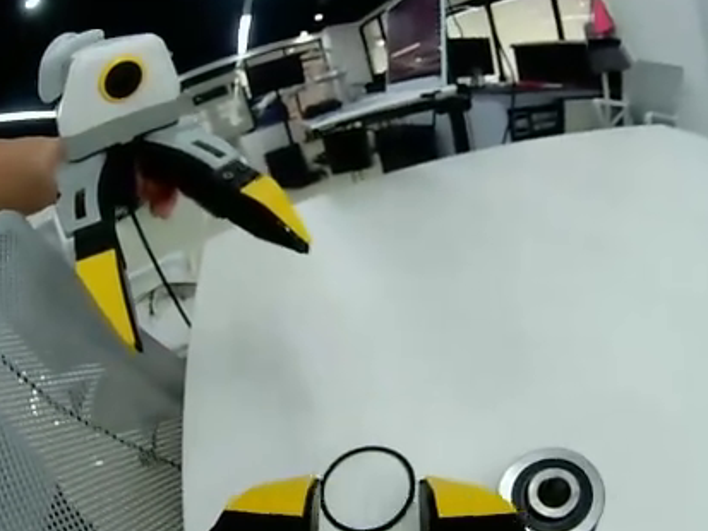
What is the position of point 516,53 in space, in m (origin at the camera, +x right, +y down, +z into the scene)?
(1.348, -1.850, 2.489)

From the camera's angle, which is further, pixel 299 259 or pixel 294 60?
pixel 294 60

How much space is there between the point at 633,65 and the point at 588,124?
52.1cm

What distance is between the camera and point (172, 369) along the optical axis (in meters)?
0.25

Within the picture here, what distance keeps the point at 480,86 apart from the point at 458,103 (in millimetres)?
1620

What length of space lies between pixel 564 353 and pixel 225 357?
0.726 ft

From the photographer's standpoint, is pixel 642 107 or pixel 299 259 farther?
pixel 642 107

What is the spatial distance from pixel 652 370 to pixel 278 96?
136.13 inches

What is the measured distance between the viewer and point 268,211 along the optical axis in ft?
0.57

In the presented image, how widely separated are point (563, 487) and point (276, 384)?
165 millimetres

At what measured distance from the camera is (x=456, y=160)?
54.2 cm

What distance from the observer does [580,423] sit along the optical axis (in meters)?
0.13

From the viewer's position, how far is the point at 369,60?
421.7 centimetres

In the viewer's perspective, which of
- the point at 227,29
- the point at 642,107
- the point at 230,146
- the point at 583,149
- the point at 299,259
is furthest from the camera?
the point at 227,29

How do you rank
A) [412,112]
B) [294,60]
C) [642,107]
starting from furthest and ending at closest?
[294,60], [642,107], [412,112]

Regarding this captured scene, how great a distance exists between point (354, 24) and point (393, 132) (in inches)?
114.81

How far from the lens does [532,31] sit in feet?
8.37

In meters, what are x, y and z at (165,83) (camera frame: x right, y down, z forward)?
(-0.109, -0.108, 0.170)

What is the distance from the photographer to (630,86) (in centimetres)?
146.6

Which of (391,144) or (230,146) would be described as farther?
(391,144)

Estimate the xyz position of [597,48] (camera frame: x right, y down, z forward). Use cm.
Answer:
(141.1, -134.7, 151.0)

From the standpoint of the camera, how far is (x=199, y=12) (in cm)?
281.5

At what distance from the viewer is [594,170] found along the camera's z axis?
40.6cm
